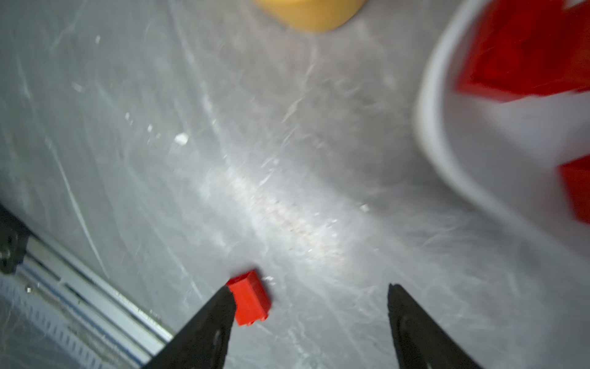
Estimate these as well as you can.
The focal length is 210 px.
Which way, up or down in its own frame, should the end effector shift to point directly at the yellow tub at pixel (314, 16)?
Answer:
Up.
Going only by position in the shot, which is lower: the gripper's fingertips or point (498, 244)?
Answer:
The gripper's fingertips.
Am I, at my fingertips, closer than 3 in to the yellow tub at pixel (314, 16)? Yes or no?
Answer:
No.
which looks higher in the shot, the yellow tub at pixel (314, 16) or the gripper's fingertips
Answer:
The yellow tub at pixel (314, 16).
